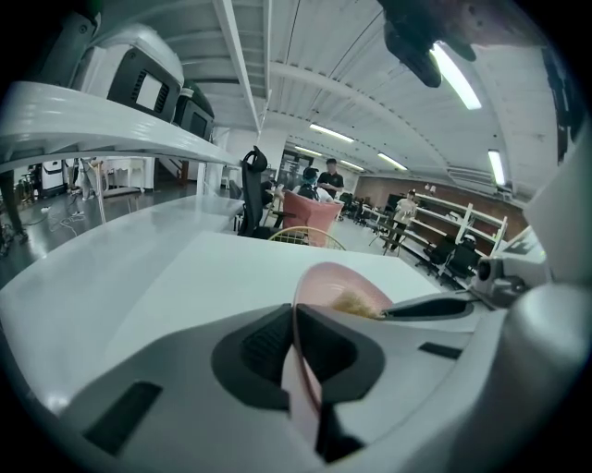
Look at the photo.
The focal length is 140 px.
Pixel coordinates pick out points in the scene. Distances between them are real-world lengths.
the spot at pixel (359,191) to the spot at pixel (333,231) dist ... 2.87 m.
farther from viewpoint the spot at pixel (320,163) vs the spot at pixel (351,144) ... The spot at pixel (320,163).
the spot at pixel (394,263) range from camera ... 0.50 m.
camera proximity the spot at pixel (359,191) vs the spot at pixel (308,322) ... The spot at pixel (308,322).
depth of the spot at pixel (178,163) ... 2.93 m.
